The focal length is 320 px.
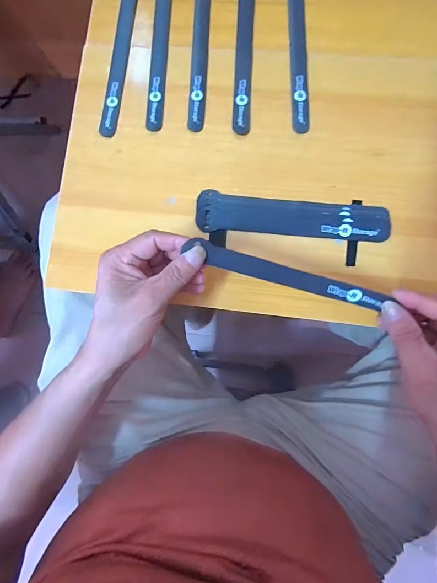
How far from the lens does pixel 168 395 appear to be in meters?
0.408

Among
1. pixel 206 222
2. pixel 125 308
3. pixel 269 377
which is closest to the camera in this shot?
pixel 125 308

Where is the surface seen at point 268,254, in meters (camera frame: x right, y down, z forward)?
(0.055, -0.042, 0.348)

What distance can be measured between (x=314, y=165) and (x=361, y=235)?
0.090 m

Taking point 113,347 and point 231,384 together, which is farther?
point 231,384

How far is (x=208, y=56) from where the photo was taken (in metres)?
0.357

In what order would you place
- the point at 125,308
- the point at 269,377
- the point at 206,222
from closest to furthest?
the point at 125,308
the point at 206,222
the point at 269,377

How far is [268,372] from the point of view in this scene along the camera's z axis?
2.804 ft

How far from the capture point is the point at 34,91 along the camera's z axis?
92.4cm

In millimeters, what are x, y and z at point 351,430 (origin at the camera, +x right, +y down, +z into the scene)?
(165, 170, 403)

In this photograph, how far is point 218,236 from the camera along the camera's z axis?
345 millimetres

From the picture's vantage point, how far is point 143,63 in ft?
1.186

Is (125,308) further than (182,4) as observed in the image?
No

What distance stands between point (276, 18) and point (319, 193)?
21.4cm

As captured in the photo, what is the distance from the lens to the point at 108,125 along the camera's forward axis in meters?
0.358

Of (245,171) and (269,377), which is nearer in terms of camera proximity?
(245,171)

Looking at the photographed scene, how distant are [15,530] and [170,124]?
0.417 metres

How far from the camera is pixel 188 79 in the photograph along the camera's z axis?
357 mm

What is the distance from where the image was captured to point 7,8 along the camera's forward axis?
785 millimetres

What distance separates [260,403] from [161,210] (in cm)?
28.9

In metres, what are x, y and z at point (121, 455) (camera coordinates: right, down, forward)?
(-0.109, 0.184, 0.368)

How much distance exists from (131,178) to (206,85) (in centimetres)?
13.9

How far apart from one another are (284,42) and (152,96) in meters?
0.163
